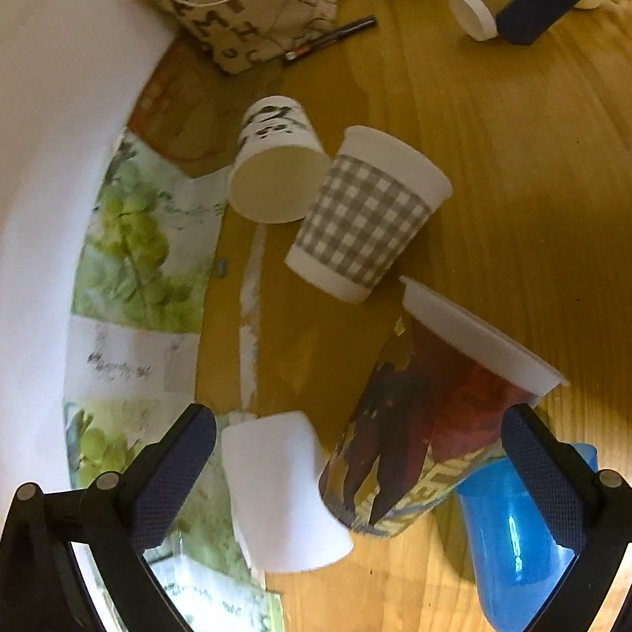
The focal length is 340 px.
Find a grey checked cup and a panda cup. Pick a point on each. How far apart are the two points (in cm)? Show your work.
Grey checked cup: at (366, 214), depth ~ 16.2 cm
Panda cup: at (276, 159), depth ~ 18.8 cm
Offset in the image plane ~ 6.9 cm
Depth offset = 18.8 - 16.2 = 2.6 cm
Distance = sqrt(offset in the image plane**2 + depth offset**2) = sqrt(6.9**2 + 2.6**2) = 7.4 cm
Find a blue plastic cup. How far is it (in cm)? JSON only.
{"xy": [515, 548], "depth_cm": 10.9}
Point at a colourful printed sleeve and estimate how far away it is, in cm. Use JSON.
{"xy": [410, 426], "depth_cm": 12.2}
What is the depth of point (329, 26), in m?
0.277
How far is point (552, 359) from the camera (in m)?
0.168
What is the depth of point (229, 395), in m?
0.237
